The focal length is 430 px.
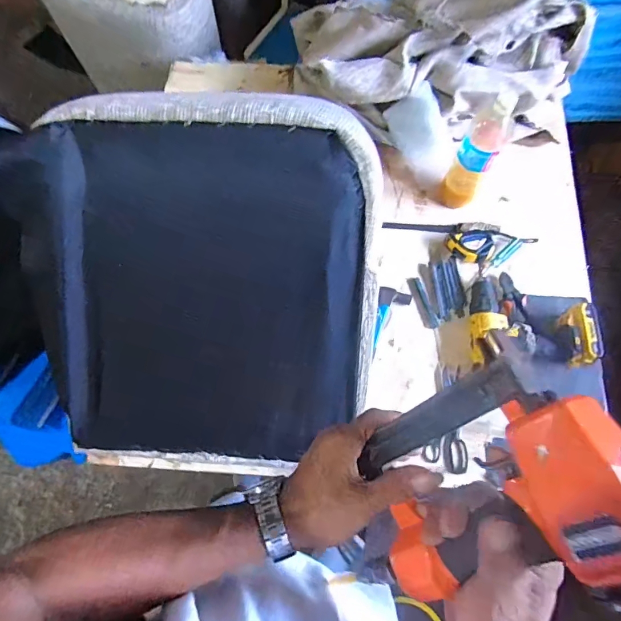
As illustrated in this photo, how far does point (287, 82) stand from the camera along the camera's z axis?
105.6 cm

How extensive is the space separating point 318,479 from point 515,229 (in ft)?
2.59

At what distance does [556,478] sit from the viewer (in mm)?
250

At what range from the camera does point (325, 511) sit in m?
0.34

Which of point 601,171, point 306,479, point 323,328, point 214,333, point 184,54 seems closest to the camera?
point 306,479

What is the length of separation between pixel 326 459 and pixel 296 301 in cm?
29.8

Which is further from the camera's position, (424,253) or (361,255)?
(424,253)

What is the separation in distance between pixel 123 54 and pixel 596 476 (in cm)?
137.7

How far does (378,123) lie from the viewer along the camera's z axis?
0.94 meters

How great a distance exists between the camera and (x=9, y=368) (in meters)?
1.10

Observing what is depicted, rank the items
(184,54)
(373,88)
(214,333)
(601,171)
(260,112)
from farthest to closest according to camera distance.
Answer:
1. (601,171)
2. (184,54)
3. (373,88)
4. (214,333)
5. (260,112)

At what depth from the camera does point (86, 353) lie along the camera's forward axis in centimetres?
65.6

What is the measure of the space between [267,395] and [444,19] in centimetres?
76.4

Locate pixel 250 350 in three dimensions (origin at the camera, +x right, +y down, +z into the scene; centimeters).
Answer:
(-9.4, 6.2, 67.6)

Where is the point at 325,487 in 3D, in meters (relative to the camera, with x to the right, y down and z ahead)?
(0.012, 0.144, 0.351)

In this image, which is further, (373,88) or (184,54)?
(184,54)

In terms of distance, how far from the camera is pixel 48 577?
30.0cm

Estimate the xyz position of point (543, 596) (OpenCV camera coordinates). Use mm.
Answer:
(154, 189, 286)

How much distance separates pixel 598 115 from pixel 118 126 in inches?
50.49

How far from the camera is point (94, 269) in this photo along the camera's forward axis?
1.986 ft

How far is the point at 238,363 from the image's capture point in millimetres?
686

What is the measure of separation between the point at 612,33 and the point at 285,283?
109.4 cm
